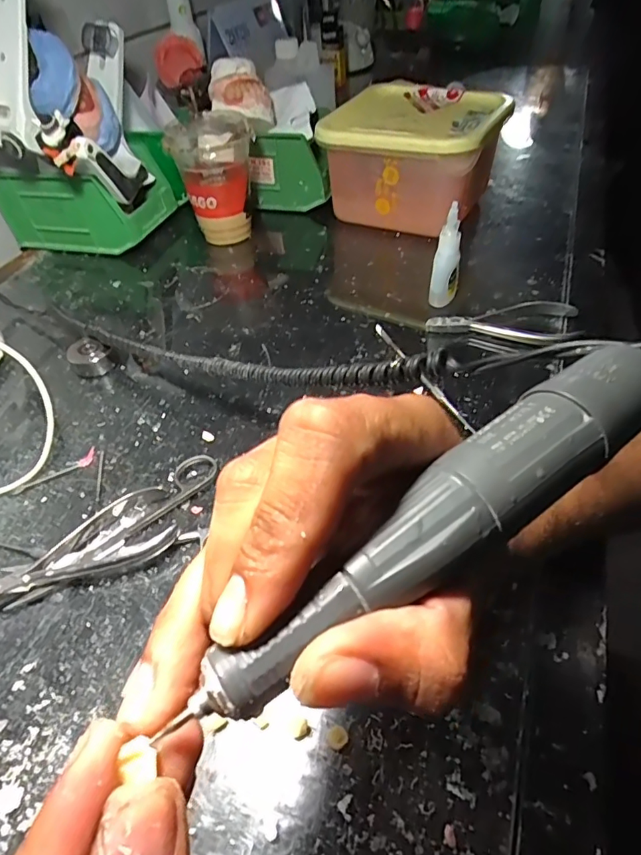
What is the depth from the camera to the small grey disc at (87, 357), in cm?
41.5
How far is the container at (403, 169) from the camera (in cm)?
53.7
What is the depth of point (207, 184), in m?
0.501
